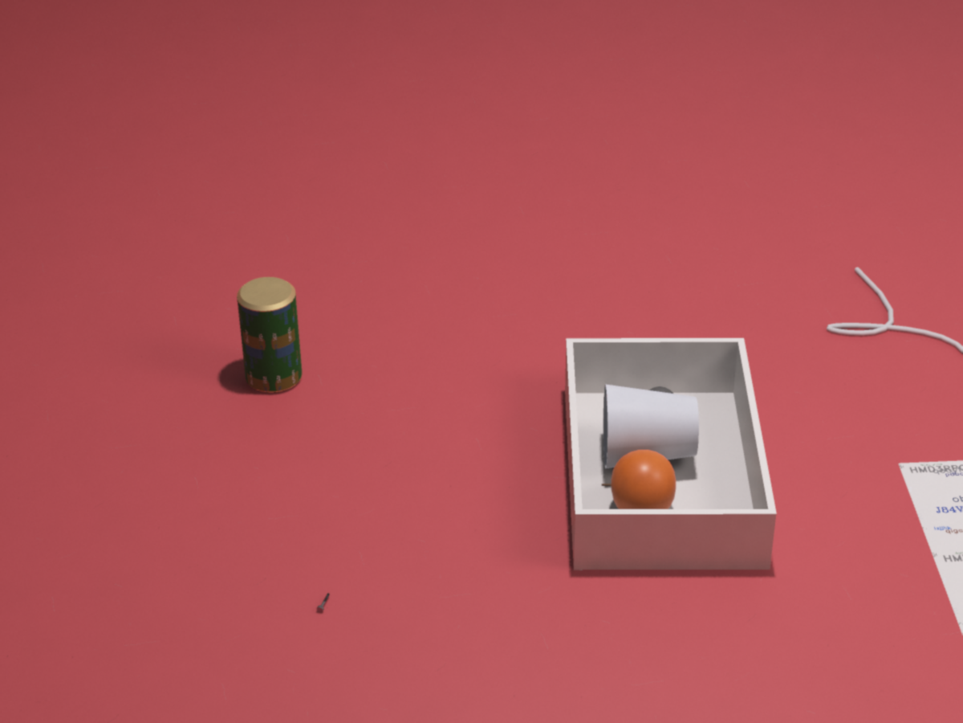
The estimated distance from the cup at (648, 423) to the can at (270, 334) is 0.44 m.
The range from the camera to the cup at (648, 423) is 1.94 m.
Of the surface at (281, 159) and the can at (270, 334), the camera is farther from the surface at (281, 159).
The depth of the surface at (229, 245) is 2.37 m.
